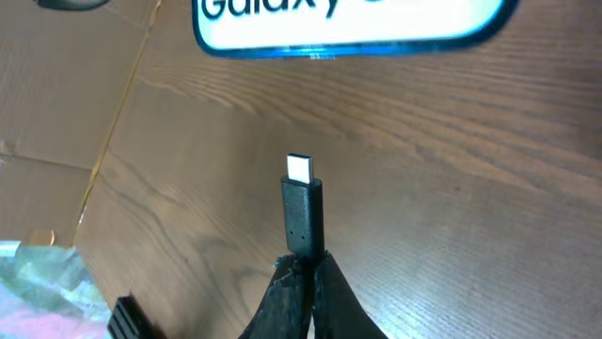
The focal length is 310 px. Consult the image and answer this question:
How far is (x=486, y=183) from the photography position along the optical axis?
0.25m

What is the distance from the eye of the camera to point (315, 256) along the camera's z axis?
0.290 ft

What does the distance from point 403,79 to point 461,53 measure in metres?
0.06

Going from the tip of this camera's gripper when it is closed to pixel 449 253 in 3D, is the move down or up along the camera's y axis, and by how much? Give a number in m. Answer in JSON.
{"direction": "down", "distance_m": 0.038}

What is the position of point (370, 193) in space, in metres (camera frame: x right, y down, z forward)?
(0.074, 0.026, 0.315)

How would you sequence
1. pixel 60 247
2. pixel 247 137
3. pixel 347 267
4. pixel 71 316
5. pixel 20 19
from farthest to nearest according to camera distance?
pixel 71 316 → pixel 60 247 → pixel 20 19 → pixel 247 137 → pixel 347 267

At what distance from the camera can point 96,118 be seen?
739 millimetres

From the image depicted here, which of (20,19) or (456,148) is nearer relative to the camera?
(456,148)

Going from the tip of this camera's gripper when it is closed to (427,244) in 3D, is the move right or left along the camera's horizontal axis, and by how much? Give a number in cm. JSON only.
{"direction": "right", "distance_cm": 11.6}

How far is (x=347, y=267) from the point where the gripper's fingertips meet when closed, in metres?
0.23

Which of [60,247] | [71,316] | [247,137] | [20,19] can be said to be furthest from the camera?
[71,316]

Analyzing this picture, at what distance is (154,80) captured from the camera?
68.8cm

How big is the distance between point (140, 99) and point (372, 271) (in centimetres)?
66.4

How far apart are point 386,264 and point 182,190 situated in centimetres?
37.0

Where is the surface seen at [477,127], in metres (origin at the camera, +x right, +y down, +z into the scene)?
(0.158, -0.036, 0.267)

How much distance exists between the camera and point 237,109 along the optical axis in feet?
1.58

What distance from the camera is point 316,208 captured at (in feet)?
0.29

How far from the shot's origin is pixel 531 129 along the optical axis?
0.24m

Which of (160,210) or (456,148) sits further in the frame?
(160,210)

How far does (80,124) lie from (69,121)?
2.3 cm

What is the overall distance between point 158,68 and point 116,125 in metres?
0.20

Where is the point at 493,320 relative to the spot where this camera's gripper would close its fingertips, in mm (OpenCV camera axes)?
(149, 82, 136)

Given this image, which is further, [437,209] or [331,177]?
[331,177]

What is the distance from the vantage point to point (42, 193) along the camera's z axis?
71.0cm

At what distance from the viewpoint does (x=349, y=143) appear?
343 mm

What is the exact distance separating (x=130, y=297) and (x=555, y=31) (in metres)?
0.69

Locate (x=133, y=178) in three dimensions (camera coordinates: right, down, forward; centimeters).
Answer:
(-35.1, 2.2, 64.6)
